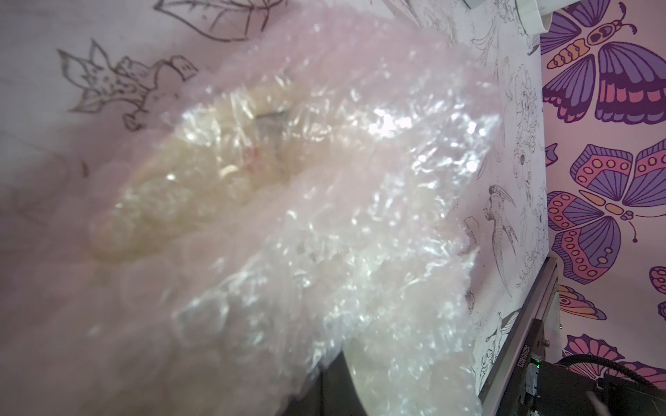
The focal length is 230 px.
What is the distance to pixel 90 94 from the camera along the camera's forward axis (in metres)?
0.061

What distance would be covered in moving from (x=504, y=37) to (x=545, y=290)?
0.401m

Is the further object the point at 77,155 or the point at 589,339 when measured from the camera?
the point at 589,339

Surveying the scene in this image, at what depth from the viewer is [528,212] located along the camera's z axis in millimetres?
363

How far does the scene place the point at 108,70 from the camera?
64mm

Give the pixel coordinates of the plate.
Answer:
[162,201]

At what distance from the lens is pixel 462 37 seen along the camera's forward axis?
20.4 centimetres

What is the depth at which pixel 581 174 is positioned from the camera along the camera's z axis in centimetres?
45.2

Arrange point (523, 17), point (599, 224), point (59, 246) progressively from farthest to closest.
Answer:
point (599, 224) → point (523, 17) → point (59, 246)

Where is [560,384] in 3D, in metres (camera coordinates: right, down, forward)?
(0.298, 0.213, 0.292)

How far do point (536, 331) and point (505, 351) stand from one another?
0.362 ft

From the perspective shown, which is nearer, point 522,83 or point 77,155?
point 77,155

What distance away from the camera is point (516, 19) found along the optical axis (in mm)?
309

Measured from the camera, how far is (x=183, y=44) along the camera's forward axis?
0.074 metres

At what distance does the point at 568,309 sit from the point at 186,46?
769 millimetres

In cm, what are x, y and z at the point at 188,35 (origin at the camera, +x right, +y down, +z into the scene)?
(-4.3, -5.1, 7.5)

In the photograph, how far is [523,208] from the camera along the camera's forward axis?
34.3 cm

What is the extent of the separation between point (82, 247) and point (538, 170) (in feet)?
1.876
